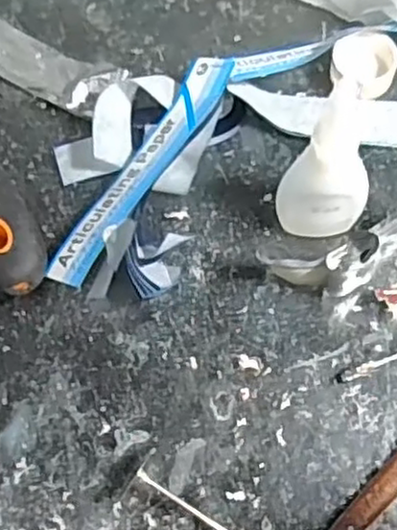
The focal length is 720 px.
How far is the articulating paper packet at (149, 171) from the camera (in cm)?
29.5
